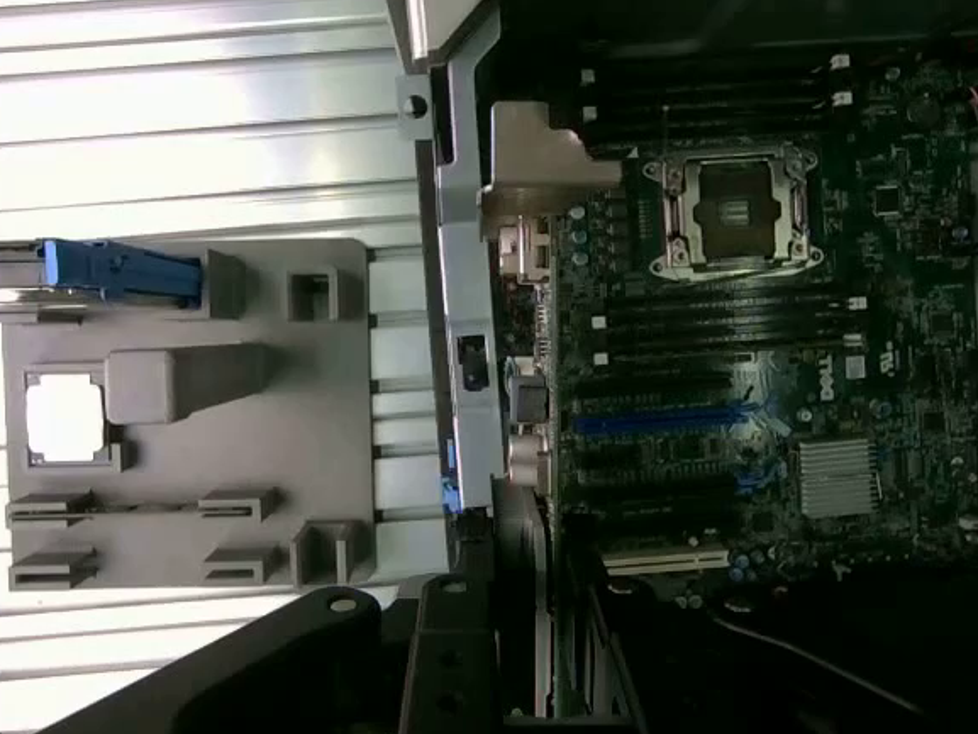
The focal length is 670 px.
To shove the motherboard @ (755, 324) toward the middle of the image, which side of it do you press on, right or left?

Right.

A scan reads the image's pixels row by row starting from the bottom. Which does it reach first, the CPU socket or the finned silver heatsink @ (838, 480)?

The finned silver heatsink.

